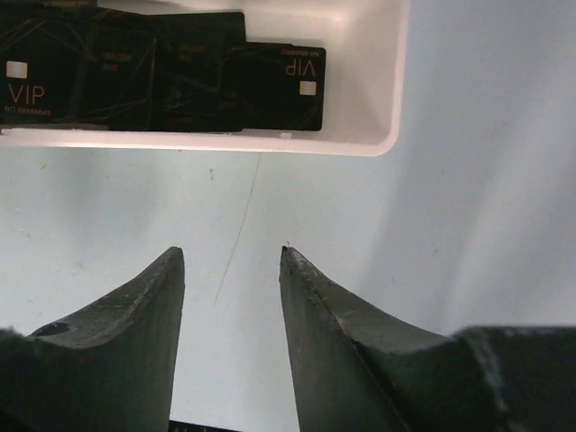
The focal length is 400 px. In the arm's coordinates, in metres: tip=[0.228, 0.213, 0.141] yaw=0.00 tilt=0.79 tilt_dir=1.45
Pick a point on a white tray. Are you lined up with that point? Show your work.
White tray: at (384, 87)
Going straight down, the gripper lands at: (209, 215)
Error right in the image ≈ 0.094 m
Error up in the image ≈ 0.077 m
Image right, in the arm's axes = (cos(yaw), sin(yaw)) = (cos(0.00), sin(0.00)) = (1.000, 0.000)
Image up, in the arm's axes = (-sin(yaw), cos(yaw)) = (0.000, 1.000)
Move = error right × image right + error up × image up = 0.094 × (1.000, 0.000) + 0.077 × (0.000, 1.000) = (0.094, 0.077) m
New position = tip + move = (0.228, 0.213) + (0.094, 0.077) = (0.322, 0.290) m
Length of the move = √(0.094² + 0.077²) = 0.122 m
Lined up (within 0.02 m)? 0.122 ≥ 0.02, so no
